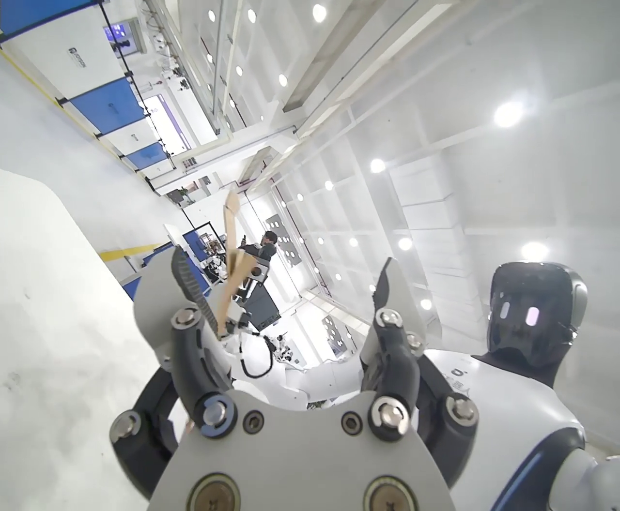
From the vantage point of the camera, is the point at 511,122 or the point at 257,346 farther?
the point at 511,122

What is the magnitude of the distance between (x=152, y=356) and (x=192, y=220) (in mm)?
6419

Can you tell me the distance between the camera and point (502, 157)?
2584mm

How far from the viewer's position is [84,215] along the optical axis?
2173 mm

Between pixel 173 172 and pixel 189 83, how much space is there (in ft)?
7.323

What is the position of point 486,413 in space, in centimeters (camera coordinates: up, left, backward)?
(-22.4, -27.2, -32.0)

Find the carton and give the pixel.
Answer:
(231,262)

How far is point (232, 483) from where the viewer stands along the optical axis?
0.155 ft

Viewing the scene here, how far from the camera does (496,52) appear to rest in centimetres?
210.5

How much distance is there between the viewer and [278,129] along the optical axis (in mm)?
5382

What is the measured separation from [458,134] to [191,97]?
237.08 inches

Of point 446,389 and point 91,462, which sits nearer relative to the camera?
point 446,389

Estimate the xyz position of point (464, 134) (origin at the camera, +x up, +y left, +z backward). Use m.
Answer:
(1.581, -2.021, -2.767)

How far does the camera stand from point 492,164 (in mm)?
2712

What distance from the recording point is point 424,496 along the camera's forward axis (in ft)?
0.148

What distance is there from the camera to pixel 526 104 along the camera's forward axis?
2146 mm

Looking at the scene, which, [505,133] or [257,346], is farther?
[505,133]

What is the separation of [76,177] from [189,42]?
5297 mm
